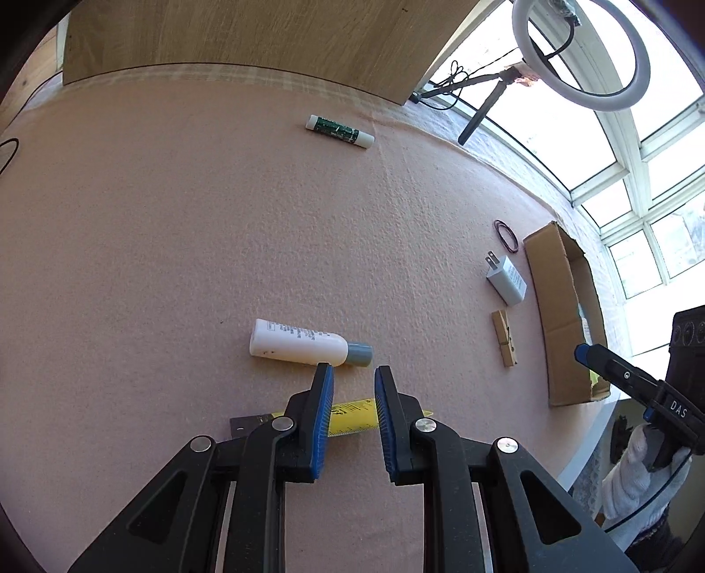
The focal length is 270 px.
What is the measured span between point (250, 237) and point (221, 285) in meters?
0.04

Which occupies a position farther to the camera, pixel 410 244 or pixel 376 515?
pixel 410 244

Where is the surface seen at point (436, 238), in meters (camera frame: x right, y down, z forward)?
(0.081, -0.062, 0.254)

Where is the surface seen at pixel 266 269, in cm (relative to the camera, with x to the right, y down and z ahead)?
(-5.6, -2.1, 16.8)

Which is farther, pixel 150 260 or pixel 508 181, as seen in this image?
pixel 508 181

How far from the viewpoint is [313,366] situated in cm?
16.1

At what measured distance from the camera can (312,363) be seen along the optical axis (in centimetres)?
15.1

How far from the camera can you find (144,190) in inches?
5.56

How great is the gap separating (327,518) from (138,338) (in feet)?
0.51

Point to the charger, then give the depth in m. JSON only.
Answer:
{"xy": [507, 280], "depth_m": 0.258}

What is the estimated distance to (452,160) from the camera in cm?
34.0

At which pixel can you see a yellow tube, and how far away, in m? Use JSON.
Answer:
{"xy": [352, 416], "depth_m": 0.139}

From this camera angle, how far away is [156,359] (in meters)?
0.12

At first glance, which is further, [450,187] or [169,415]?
[450,187]

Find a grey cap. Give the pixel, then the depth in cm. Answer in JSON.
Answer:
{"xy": [359, 355], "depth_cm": 16.1}

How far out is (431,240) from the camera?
0.817ft

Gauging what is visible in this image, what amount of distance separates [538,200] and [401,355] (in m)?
0.57

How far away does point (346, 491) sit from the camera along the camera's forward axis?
0.14 metres

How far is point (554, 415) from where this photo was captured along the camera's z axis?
270 mm

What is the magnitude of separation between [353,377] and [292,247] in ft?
0.32
